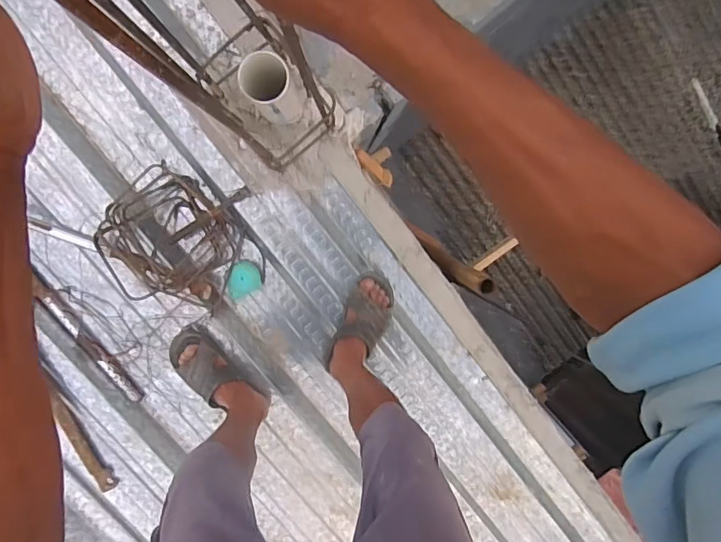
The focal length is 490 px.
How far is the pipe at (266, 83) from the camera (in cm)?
98.5
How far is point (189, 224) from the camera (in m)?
1.09
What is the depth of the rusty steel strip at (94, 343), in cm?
118.0
